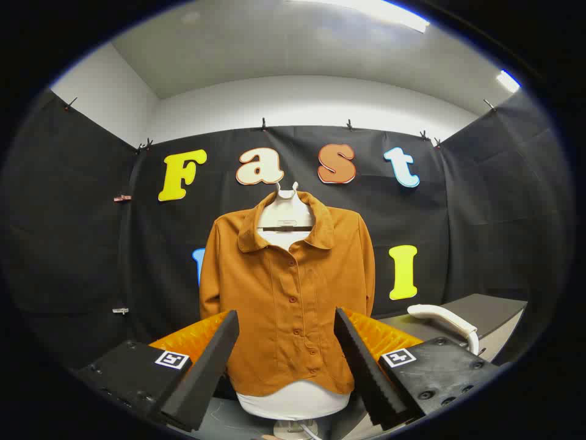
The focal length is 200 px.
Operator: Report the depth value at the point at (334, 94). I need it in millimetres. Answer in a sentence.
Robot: The range from the camera to the point at (334, 94) is 1187mm.
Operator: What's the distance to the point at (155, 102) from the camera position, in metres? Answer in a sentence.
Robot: The camera sees the point at (155, 102) at a depth of 1.181m.
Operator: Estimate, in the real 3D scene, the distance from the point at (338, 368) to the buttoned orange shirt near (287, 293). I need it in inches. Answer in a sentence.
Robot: The Euclidean distance from the point at (338, 368) to the buttoned orange shirt near (287, 293) measures 10.2in.
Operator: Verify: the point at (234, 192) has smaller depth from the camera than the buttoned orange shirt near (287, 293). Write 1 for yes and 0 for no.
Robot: 0
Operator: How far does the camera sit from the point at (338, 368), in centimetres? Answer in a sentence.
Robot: The point at (338, 368) appears at a camera distance of 33.4cm.
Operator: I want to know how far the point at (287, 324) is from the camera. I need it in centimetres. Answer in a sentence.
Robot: The point at (287, 324) sits 39.3cm from the camera.
